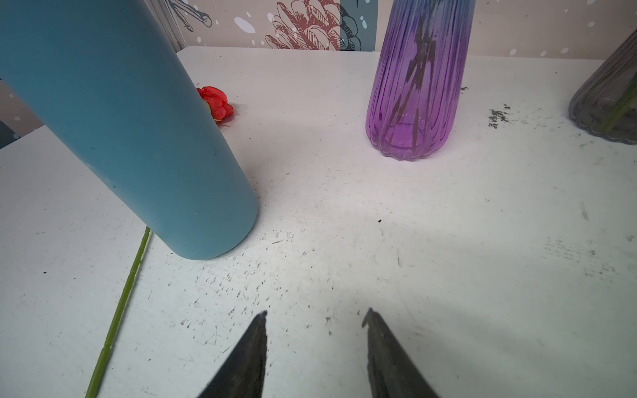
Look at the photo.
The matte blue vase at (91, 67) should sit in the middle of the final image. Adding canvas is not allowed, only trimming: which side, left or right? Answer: right
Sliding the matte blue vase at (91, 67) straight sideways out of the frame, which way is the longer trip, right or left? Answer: right
